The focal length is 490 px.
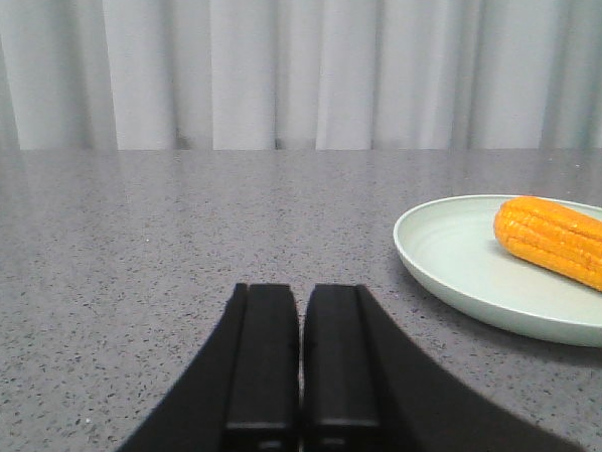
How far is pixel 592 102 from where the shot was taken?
0.690 m

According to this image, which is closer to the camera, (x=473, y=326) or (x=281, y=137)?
(x=473, y=326)

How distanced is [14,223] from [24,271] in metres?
0.111

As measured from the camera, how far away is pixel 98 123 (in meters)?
0.718

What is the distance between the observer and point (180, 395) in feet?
0.245

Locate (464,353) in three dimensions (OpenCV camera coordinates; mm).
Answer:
(87, 68, 266)

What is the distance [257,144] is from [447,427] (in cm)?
66.8

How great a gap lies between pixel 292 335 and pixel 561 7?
27.87 inches

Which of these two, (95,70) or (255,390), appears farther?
(95,70)

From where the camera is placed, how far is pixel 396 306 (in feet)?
1.018

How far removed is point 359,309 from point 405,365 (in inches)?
1.03

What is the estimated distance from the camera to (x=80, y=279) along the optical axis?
13.77 inches

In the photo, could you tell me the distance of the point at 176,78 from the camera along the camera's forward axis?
69.5 centimetres

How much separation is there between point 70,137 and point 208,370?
72.8 cm

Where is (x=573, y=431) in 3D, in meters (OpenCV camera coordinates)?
(0.116, 0.087, 0.216)

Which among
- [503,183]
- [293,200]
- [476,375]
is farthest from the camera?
[503,183]

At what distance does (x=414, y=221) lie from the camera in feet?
1.267

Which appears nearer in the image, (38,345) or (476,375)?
(476,375)

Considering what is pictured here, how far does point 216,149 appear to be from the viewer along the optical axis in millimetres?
715

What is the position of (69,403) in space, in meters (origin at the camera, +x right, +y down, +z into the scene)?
(-0.107, 0.082, 0.236)

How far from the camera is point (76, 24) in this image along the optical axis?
66.1 cm

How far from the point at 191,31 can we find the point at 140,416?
0.567 m

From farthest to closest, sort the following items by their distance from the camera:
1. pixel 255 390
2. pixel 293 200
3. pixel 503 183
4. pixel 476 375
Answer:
pixel 503 183
pixel 293 200
pixel 476 375
pixel 255 390
